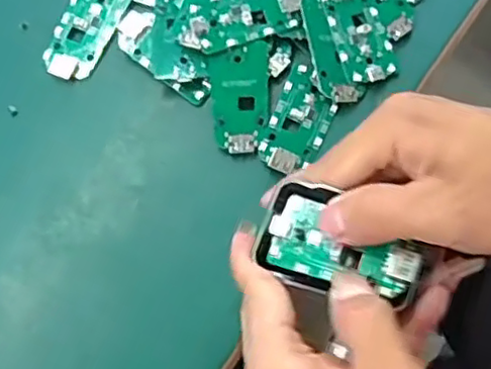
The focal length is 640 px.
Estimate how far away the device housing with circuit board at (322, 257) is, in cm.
27.5
